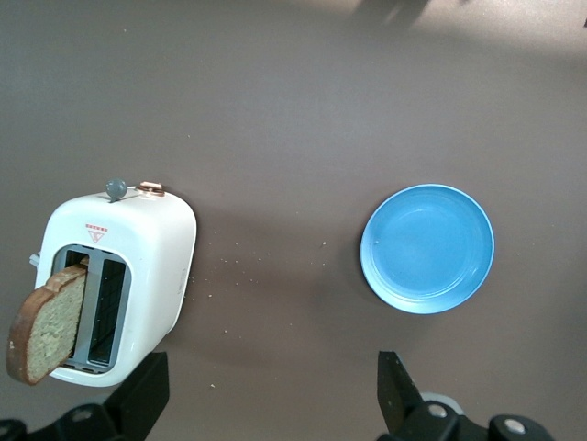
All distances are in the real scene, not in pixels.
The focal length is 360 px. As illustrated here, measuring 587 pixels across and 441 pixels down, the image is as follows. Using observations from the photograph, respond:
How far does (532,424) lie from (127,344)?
1.333 ft

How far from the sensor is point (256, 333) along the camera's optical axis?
573mm

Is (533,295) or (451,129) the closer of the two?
(451,129)

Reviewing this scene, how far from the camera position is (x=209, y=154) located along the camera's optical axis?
52.8cm

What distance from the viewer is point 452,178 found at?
0.536m

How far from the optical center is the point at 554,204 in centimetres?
54.3

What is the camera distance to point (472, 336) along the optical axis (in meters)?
0.576

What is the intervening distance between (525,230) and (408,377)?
0.532 m

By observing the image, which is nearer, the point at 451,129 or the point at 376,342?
the point at 451,129

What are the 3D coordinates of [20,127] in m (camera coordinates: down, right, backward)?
(-0.143, -0.408, -0.521)

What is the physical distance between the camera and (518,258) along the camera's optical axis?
556 millimetres

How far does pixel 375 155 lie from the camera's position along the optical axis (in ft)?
1.739

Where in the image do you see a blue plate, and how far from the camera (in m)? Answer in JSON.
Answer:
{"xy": [428, 249], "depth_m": 0.547}

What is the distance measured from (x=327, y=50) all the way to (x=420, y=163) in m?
0.214

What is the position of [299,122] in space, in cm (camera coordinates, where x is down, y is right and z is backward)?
(-14.9, 0.4, -52.2)

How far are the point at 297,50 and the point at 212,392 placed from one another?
0.554m

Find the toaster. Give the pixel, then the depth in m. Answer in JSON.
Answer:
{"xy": [148, 249], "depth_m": 0.386}

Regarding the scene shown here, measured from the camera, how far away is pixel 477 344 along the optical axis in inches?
22.76
